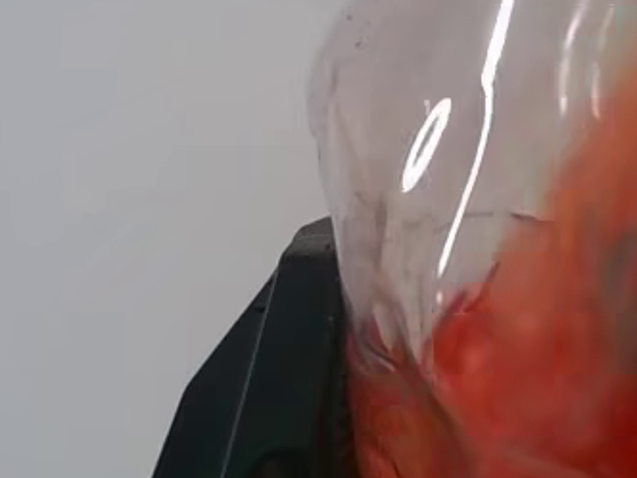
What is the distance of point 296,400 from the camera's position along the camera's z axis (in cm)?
6.6

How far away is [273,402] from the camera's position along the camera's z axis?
2.61 inches

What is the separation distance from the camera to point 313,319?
71 millimetres

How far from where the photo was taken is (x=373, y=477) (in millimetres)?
75

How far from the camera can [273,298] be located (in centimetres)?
7.3

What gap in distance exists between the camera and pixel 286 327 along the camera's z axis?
7.1cm
